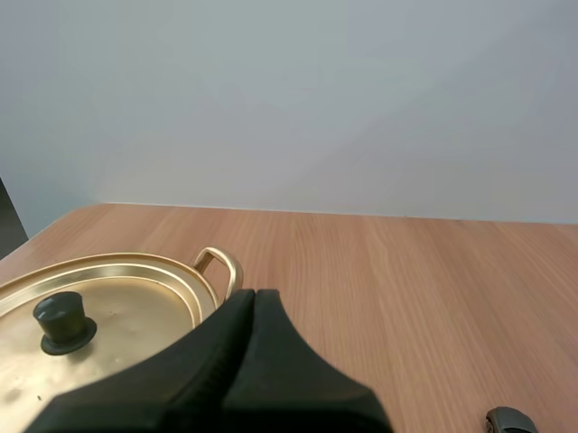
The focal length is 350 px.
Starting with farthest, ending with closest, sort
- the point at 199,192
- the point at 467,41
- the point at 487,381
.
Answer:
the point at 199,192, the point at 467,41, the point at 487,381

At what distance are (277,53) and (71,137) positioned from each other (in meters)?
0.30

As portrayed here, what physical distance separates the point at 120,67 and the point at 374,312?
40.4cm

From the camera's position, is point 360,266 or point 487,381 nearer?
point 487,381

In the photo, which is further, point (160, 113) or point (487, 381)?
point (160, 113)

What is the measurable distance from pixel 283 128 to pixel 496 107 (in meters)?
0.26

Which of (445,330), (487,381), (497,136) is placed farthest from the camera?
(497,136)

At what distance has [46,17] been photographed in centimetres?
40.0

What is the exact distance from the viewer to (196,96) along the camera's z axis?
43.4 centimetres

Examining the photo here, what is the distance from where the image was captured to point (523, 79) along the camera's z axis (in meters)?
0.40

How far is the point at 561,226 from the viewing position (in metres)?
0.48

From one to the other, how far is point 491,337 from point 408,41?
317 millimetres

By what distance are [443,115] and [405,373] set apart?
1.001 ft

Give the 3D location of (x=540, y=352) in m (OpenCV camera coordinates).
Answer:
(0.203, 0.114, 0.288)

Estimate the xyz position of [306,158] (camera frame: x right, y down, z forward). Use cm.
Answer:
(1.5, -7.6, 46.5)

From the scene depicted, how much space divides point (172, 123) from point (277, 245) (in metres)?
0.21

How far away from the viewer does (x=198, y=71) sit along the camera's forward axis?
0.42 meters

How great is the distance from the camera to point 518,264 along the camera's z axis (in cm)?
40.0

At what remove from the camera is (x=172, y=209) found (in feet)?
1.65

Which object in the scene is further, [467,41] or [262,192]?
[262,192]

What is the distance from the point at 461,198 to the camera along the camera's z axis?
0.48 meters

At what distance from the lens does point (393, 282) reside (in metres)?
0.37

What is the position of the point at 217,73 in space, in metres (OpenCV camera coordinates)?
(-0.093, -0.170, 0.419)
